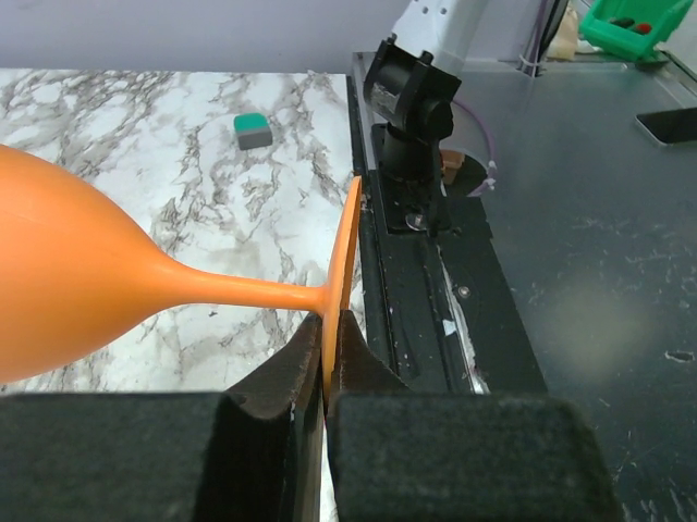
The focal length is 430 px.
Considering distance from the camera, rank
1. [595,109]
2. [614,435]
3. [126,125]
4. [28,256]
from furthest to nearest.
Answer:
[595,109]
[126,125]
[614,435]
[28,256]

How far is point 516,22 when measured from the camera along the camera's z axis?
0.67 metres

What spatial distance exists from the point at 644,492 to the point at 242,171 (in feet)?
1.62

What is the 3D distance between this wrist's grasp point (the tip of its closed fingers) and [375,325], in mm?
248

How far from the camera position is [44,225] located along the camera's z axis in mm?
110

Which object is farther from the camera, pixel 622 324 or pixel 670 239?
pixel 670 239

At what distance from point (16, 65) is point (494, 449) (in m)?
0.91

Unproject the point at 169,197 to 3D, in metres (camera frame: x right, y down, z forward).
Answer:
(-0.208, -0.079, 0.484)

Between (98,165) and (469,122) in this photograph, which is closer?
(98,165)

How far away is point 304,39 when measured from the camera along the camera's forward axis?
0.68 metres

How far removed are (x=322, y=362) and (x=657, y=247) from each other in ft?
1.66

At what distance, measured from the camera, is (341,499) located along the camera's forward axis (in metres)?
0.03

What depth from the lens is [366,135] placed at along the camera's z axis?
57.3cm

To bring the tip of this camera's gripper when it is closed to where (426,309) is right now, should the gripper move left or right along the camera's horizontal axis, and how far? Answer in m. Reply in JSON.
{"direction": "right", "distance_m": 0.077}

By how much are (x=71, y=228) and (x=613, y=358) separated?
418mm

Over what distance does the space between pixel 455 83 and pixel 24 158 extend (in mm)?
378

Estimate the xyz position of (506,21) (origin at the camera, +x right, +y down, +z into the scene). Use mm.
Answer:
(245, -388, 667)

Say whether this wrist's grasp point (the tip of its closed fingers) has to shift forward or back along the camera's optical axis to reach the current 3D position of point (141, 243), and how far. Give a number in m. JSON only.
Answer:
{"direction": "back", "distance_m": 0.024}

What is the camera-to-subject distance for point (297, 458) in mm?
60

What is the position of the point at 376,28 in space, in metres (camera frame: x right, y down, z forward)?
(0.039, -0.382, 0.681)

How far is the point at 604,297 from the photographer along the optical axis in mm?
421

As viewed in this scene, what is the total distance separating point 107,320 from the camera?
121mm

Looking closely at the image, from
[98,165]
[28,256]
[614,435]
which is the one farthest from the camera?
[98,165]

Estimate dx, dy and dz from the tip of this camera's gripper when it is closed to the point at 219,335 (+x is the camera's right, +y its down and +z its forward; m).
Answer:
(-0.110, 0.042, 0.227)

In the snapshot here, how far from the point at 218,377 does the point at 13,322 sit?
0.26 m

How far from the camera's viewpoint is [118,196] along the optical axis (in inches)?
18.96

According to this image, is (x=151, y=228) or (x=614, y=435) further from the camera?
(x=151, y=228)
